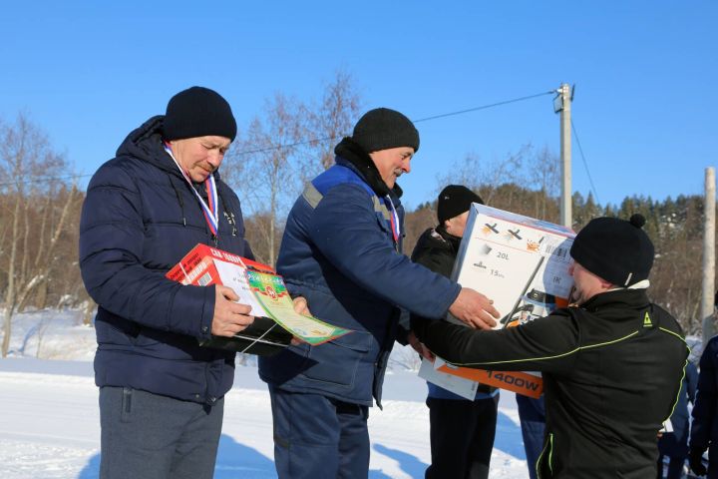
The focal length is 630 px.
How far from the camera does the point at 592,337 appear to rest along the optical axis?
225 cm

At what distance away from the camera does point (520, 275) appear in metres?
2.53

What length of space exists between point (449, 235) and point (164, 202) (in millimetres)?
1961

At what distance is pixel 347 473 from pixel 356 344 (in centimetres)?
63

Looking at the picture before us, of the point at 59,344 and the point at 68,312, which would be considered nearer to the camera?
the point at 59,344

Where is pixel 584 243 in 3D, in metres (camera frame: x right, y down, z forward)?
(0.84, 0.02, 2.35)

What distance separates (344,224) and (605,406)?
46.5 inches

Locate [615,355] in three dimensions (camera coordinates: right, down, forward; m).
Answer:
(0.92, 0.42, 2.26)

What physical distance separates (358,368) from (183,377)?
73 centimetres

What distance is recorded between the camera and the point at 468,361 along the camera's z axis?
7.82ft

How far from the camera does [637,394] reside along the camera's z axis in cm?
229

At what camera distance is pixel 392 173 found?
9.64ft

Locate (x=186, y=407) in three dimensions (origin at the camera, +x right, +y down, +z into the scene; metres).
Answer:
(-0.65, 0.63, 2.37)

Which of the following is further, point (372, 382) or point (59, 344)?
point (59, 344)

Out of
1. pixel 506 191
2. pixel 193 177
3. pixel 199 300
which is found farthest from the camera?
pixel 506 191

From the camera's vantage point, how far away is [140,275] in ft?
6.90

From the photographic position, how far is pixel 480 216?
2.50m

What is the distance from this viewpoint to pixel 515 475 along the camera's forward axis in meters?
5.52

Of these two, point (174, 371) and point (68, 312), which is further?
point (68, 312)

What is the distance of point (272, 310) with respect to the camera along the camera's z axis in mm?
2201

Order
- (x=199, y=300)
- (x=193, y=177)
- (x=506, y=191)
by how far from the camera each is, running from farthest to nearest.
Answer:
(x=506, y=191) → (x=193, y=177) → (x=199, y=300)

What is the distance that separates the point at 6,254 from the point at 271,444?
2851 centimetres

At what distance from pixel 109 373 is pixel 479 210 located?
152 cm
